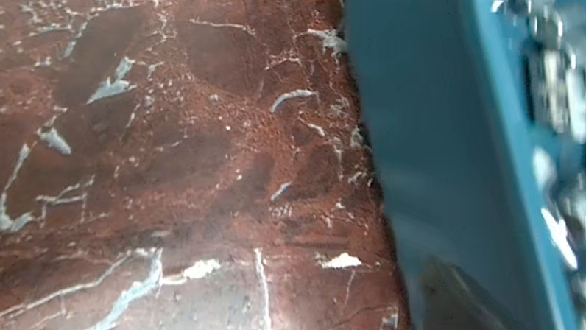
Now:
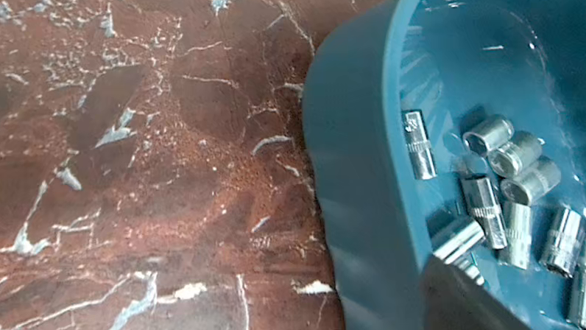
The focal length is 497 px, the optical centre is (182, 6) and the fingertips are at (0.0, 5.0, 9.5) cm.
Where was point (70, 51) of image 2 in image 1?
out of view
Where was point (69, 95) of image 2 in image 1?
[54, 41]
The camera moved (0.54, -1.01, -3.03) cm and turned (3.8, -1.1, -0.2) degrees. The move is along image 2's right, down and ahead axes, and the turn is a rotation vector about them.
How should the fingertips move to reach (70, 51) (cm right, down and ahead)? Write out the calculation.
Match in image 1: out of view, so can't triangulate
Estimated depth: about 17.4 cm
Right of the camera = (x - centre x) * depth / focal length = (70 - 182) * 17.4 / 497 = -3.9 cm
Down from the camera = (y - centre y) * depth / focal length = (51 - 6) * 17.4 / 497 = 1.6 cm
Offset = (right, down, depth) - fingertips = (-3.9, 1.6, 17.4) - (0.0, 5.0, 9.5) = (-3.9, -3.4, 7.9) cm
Between the fingers? no
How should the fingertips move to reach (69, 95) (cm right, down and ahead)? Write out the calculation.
Match in image 1: (54, 41)
Lens distortion: small, but non-square pixels can throw off triangulation
Estimated depth: about 17.1 cm
Right of the camera: about -3.9 cm
Down from the camera: about 2.9 cm
Offset = (right, down, depth) - fingertips = (-3.9, 2.9, 17.1) - (0.0, 5.0, 9.5) = (-3.9, -2.1, 7.6) cm
Between the fingers? no
